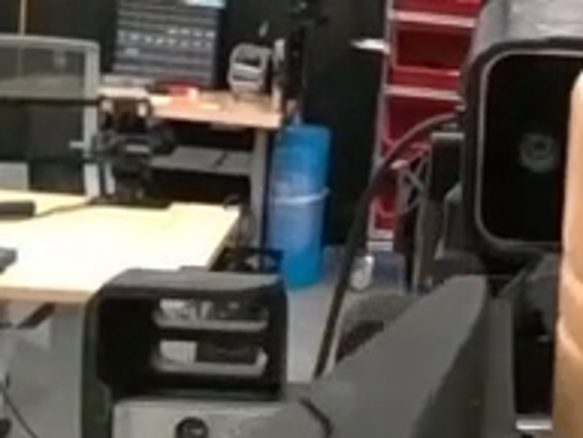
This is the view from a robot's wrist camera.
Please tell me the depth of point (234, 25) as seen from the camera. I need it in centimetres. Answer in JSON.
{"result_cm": 521}
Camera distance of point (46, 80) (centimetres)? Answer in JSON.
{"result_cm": 319}
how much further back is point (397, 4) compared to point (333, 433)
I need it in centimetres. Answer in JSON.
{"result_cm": 483}
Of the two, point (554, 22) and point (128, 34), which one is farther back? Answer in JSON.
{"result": "point (128, 34)"}
